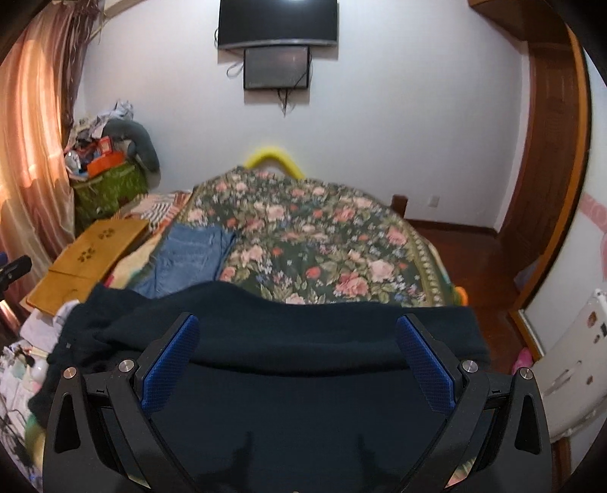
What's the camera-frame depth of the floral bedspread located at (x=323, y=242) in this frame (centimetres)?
roughly 49.3 centimetres
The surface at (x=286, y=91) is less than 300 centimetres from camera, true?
yes
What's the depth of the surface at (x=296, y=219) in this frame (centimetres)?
roughly 65.6 centimetres
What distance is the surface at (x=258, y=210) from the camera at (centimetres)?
roughly 67.8 centimetres
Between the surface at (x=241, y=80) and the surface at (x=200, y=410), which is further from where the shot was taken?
the surface at (x=241, y=80)
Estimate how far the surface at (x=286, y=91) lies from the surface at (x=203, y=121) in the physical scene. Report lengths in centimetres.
roughly 58.4 centimetres
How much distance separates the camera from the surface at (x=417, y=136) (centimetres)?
roughly 132.1 centimetres
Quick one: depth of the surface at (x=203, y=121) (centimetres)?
roughly 129.8 centimetres
